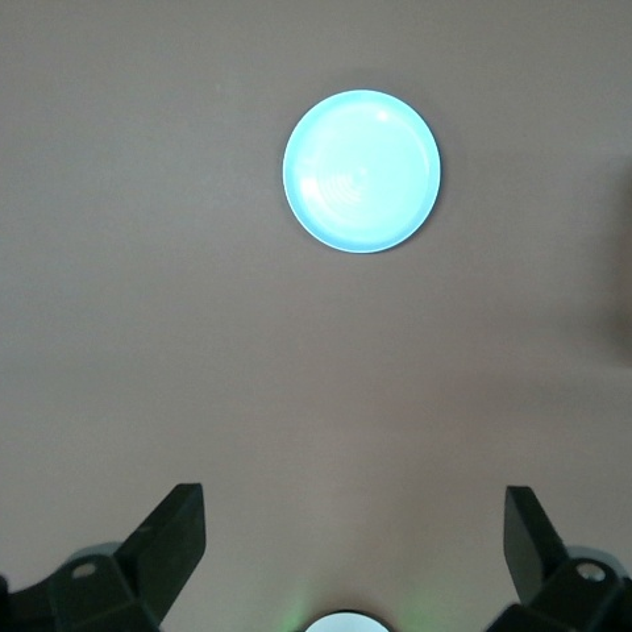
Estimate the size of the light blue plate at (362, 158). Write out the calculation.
Physical span ≈ 18.6 cm
Edges: (362, 90), (362, 252)
Span in the image = 252 − 90 = 162 px
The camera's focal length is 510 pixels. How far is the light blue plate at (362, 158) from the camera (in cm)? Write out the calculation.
Depth = focal length × physical span / span in the image = 510 × 18.6 / 162 = 58.6 cm
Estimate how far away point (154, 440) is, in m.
0.689
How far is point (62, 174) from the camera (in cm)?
63.6
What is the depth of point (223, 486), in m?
0.695
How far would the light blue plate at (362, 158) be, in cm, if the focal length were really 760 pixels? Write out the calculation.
Depth = focal length × physical span / span in the image = 760 × 18.6 / 162 = 87.3 cm
